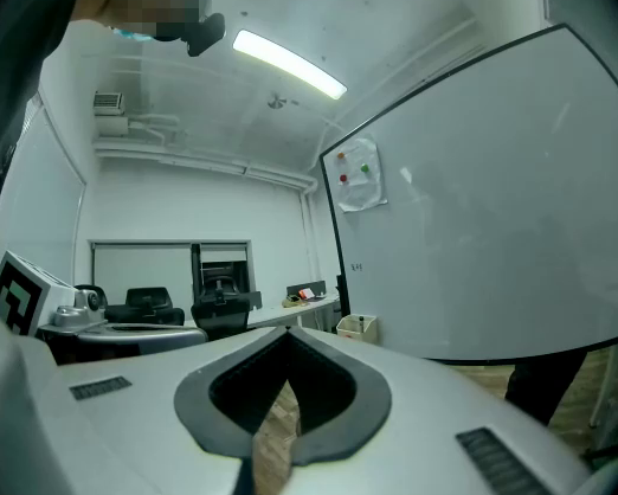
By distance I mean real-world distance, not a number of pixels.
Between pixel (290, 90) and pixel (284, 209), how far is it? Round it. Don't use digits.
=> one hundred ninety-nine centimetres
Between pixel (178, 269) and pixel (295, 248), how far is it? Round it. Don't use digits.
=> one hundred ninety-eight centimetres
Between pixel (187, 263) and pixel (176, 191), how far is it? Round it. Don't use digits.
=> one hundred nine centimetres
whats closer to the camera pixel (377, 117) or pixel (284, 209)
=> pixel (377, 117)
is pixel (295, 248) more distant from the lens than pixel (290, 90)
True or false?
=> true
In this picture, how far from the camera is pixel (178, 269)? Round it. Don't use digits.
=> two hundred four centimetres
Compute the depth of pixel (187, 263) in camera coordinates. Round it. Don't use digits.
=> two hundred fourteen centimetres
